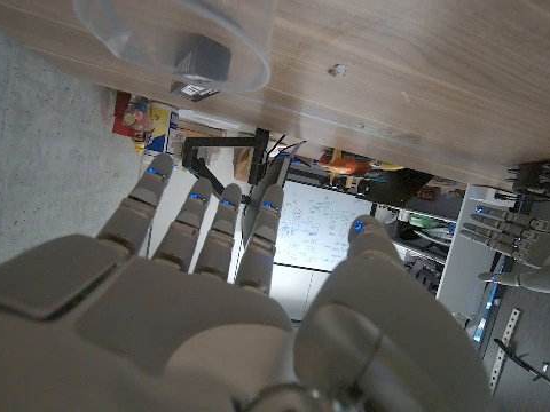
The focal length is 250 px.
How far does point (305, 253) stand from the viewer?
252.1cm

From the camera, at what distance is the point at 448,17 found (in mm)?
198

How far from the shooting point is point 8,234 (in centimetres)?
48.1

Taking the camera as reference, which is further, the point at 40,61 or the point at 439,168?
the point at 439,168

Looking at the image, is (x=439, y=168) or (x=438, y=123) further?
(x=439, y=168)

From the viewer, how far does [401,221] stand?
257.4 centimetres

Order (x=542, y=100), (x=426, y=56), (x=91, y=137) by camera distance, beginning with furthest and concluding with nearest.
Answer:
(x=91, y=137), (x=542, y=100), (x=426, y=56)

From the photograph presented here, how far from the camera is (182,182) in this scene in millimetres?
2337

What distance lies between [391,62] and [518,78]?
0.374 feet

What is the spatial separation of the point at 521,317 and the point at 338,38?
2.509 meters

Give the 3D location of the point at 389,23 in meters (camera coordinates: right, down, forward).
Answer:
(0.091, -0.136, 0.215)

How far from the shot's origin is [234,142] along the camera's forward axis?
814 millimetres

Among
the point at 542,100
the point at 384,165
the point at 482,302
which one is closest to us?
the point at 542,100

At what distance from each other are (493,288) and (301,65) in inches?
99.73

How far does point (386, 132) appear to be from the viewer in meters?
0.529

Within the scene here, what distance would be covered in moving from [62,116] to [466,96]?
2.695 ft

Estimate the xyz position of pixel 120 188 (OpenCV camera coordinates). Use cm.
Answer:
(-76.9, -8.1, 121.5)

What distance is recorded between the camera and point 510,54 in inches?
8.88

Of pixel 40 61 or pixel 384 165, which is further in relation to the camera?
pixel 384 165

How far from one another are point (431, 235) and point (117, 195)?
233.2cm

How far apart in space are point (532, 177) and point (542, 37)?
1.405 feet

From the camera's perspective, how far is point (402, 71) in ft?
0.934

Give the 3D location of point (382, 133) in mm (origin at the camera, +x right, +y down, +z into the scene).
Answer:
(219, -138, 545)
